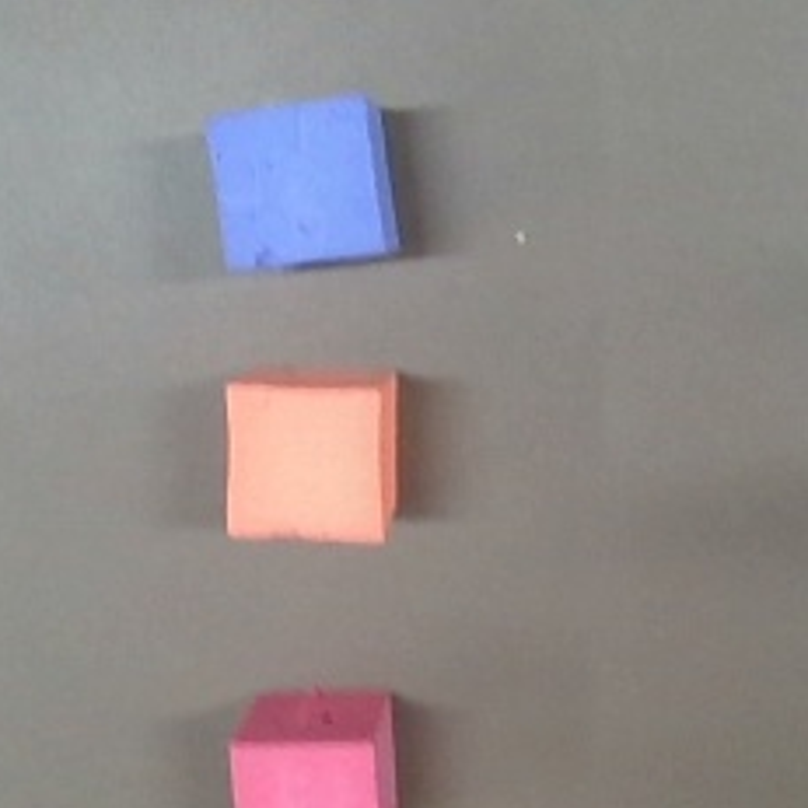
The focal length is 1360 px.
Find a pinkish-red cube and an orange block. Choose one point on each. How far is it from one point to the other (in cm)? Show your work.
Pinkish-red cube: at (313, 788), depth ≈ 54.9 cm
Orange block: at (313, 463), depth ≈ 52.8 cm
Gap across the image ≈ 13.2 cm
Depth gap = 54.9 - 52.8 = 2.1 cm
Distance = sqrt(gap across the image^2 + depth gap^2) = sqrt(13.2^2 + 2.1^2) = 13.4 cm
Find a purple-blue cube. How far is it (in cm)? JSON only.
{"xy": [302, 183], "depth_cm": 50.4}
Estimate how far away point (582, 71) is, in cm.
54.6
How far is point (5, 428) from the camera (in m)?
0.590
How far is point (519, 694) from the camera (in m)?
0.597
